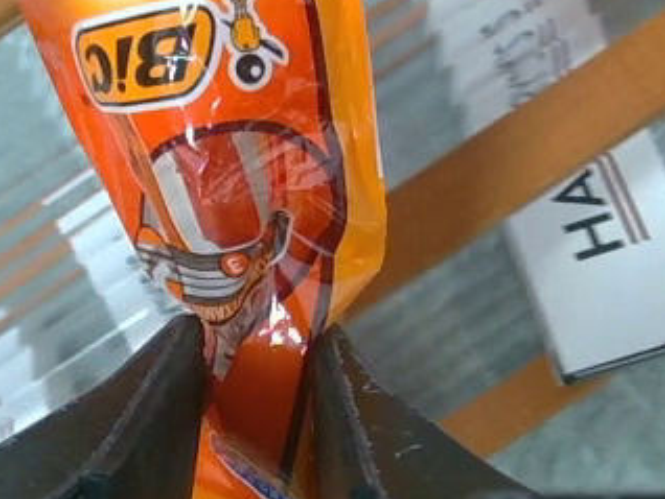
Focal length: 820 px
Input: How far does the camera sit from the held orange pack at x=220, y=49? No need to be exact. Write numbers in words.
Output: One hundred eighteen millimetres.
Input: How far does the camera sit from the surface at x=243, y=310? No need to be exact. Write numbers in words.
Output: One hundred thirty-two millimetres.
Input: How far does the camera sit from the surface at x=484, y=17? No need to be exact. Write numbers in words.
Output: Three hundred forty-two millimetres.
Input: How far does the camera sit from the surface at x=314, y=322? No need to be exact. Write numbers in words.
Output: One hundred thirty-three millimetres.
Input: How far does the camera sit from the surface at x=295, y=335? No need to be exact. Write numbers in words.
Output: One hundred thirty-three millimetres.
Input: How far does the camera sit from the surface at x=241, y=7? No need to be exact. Write numbers in words.
Output: One hundred sixteen millimetres.
